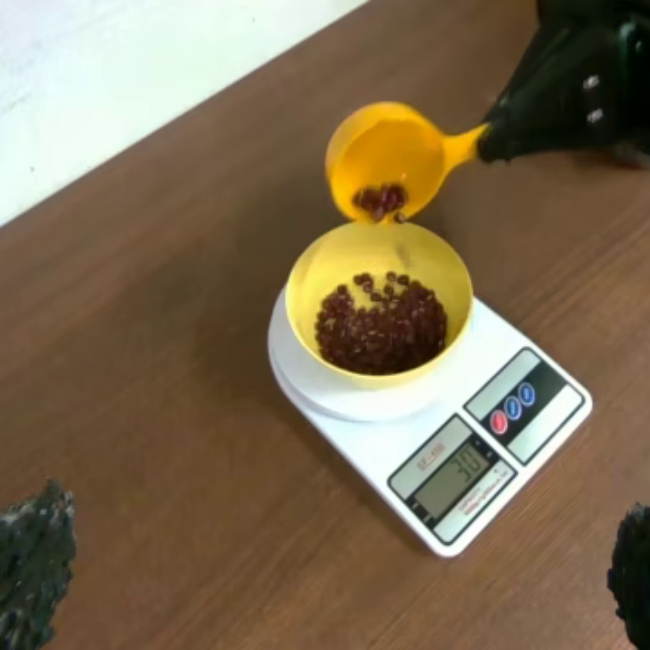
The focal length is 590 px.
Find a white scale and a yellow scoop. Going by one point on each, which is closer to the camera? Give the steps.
White scale: at (450, 436), depth ≈ 39.1 cm
Yellow scoop: at (390, 147), depth ≈ 30.4 cm
Compare the depths: 30.4 < 39.1
Answer: yellow scoop
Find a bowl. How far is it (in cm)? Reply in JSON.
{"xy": [358, 250], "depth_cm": 41.9}
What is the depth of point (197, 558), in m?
0.383
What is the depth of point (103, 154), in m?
0.571
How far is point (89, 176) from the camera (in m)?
0.569
